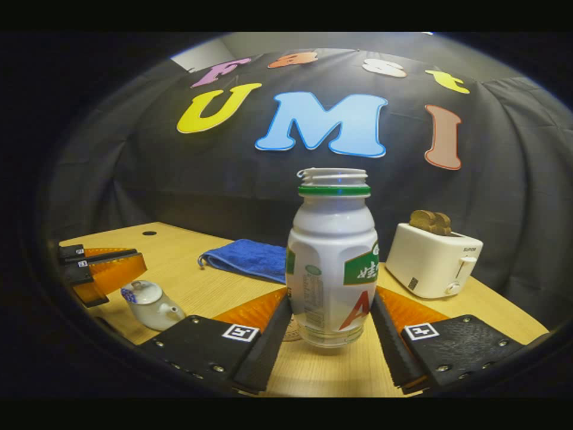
Which is closest to the camera between the surface at (x=332, y=218) and the counter located at (x=199, y=286)?
Answer:
The surface at (x=332, y=218).
How far is the surface at (x=429, y=137) from me, looking through this camera?
Answer:
337mm.
Compared to the surface at (x=454, y=144), how much farther from the lens is the surface at (x=246, y=114)?
Answer:
185mm.
Which is nearer in depth, the surface at (x=441, y=322) or the surface at (x=304, y=309)?
Answer:
The surface at (x=441, y=322).
depth of the surface at (x=181, y=212)
Answer:
626mm.
